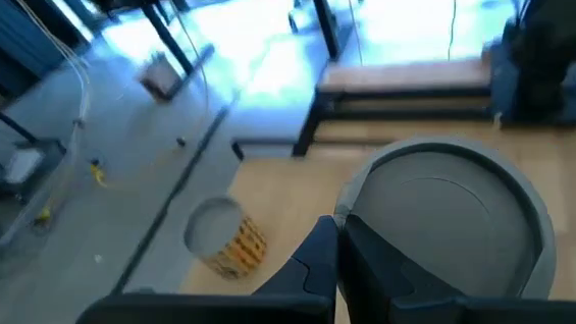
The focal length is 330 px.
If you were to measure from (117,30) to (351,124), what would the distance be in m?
4.50

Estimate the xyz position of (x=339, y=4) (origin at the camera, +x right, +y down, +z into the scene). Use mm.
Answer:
(425, -1276, 2689)

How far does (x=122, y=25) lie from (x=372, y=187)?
4888mm

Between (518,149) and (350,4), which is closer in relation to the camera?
(518,149)

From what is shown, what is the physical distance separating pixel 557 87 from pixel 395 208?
488 millimetres

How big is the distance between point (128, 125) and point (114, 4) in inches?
35.20

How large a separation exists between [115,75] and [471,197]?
393.7 centimetres

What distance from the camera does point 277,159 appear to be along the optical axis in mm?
415

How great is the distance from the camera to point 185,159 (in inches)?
86.62

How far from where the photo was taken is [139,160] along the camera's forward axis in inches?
93.53

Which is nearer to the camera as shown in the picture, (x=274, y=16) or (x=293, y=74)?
(x=293, y=74)

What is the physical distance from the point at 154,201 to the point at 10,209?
136.5 centimetres

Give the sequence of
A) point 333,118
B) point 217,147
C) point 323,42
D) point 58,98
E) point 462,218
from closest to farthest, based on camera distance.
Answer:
point 462,218 → point 333,118 → point 217,147 → point 323,42 → point 58,98

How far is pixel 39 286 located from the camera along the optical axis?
75.45 inches

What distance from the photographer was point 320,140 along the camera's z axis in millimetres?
624

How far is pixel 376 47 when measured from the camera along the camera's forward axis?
86.80 inches

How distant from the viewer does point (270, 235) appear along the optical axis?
0.34 meters

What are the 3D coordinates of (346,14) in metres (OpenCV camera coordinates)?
(0.458, -1.153, 2.594)

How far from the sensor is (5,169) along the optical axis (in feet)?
8.60

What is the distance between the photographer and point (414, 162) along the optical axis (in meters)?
0.12

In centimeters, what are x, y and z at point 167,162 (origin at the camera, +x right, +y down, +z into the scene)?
(-79.8, 0.5, 224.3)

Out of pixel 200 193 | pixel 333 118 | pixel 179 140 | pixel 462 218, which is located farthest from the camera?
pixel 179 140

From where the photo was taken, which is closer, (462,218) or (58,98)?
(462,218)
